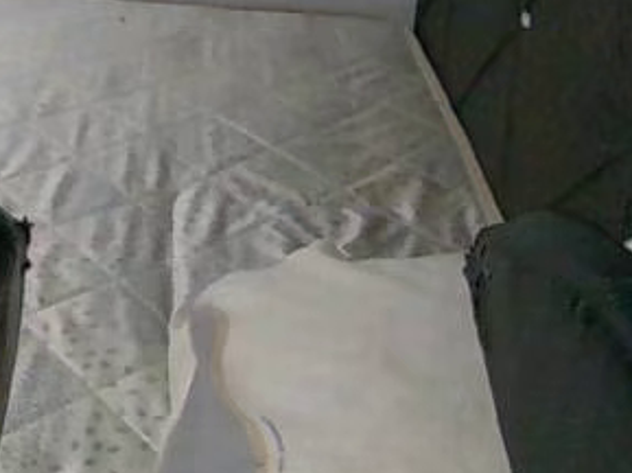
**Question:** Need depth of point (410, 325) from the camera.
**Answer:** 49.5 centimetres

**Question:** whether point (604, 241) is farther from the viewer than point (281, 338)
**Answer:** No

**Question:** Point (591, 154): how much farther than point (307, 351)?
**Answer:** 25.2 centimetres

